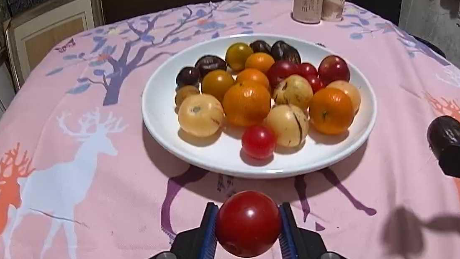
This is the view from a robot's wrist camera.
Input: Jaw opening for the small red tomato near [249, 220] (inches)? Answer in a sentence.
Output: Measured across, the small red tomato near [249, 220] comes to 1.1 inches.
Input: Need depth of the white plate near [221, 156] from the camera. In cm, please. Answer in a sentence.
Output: The camera is separated from the white plate near [221, 156] by 23.4 centimeters.
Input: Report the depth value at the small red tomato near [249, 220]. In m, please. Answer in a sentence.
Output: Measured from the camera, the small red tomato near [249, 220] is 0.101 meters away.
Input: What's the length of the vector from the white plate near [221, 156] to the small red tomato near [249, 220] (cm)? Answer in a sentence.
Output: The actual distance between the white plate near [221, 156] and the small red tomato near [249, 220] is close to 13.7 centimeters.
